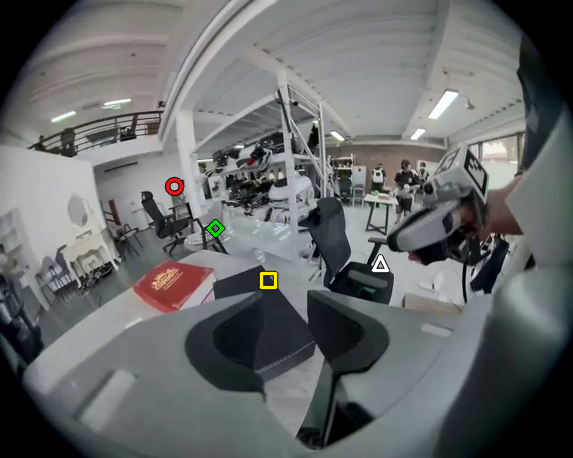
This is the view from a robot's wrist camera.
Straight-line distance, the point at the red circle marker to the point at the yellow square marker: 6.3 m.
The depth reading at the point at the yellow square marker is 0.3 m.
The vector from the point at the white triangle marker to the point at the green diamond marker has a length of 2.4 m.
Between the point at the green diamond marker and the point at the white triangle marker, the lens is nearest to the point at the green diamond marker.
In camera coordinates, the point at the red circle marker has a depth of 4.4 m.
